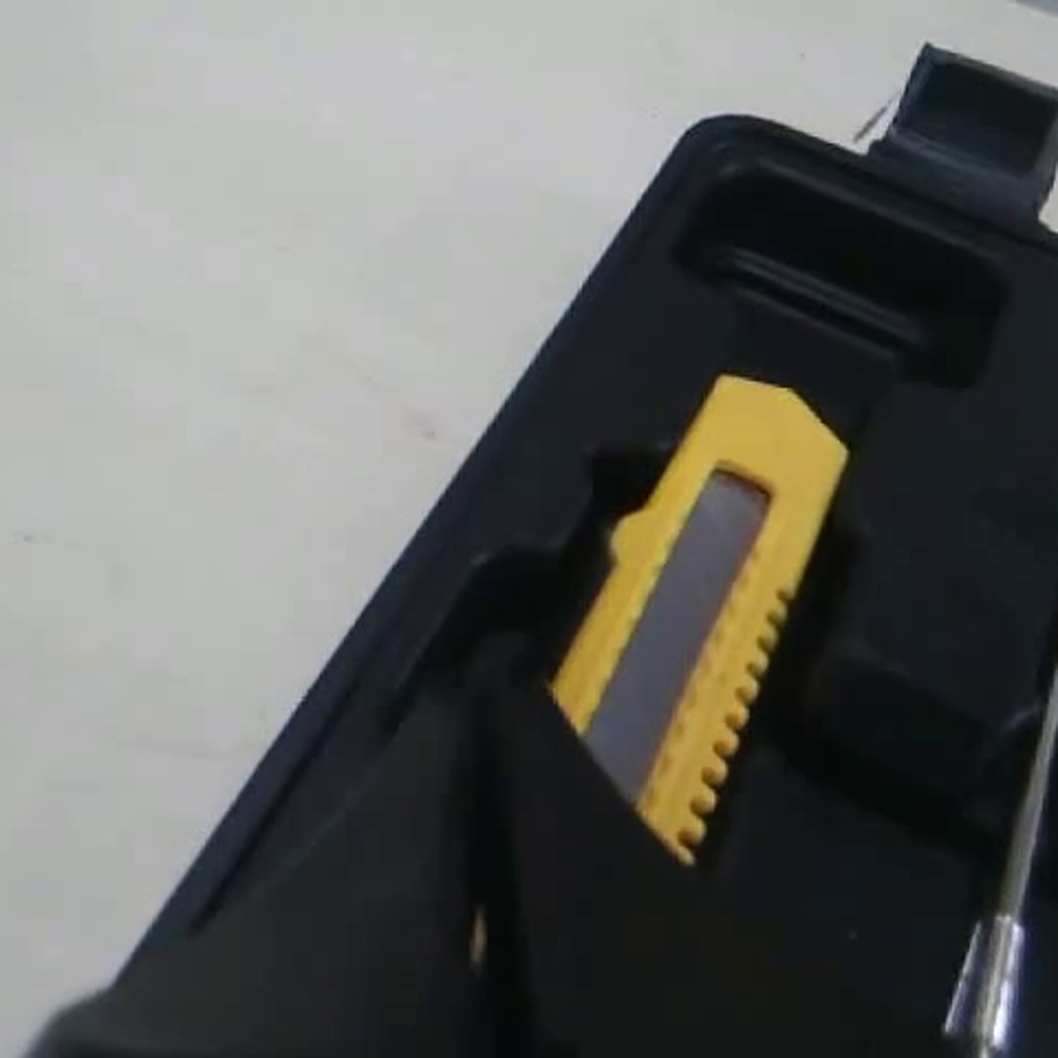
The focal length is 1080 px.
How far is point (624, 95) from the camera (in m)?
0.238
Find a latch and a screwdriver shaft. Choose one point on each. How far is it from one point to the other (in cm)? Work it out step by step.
Latch: pixel (992, 109), depth ≈ 20.7 cm
Screwdriver shaft: pixel (1026, 816), depth ≈ 13.3 cm
Difference in the image plane ≈ 11.6 cm
Depth difference = 20.7 - 13.3 = 7.4 cm
Total distance = √(difference in the image plane² + depth difference²) = √(11.6² + 7.4²) = 13.8 cm
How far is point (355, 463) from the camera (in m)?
0.175
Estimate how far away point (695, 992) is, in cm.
6.0
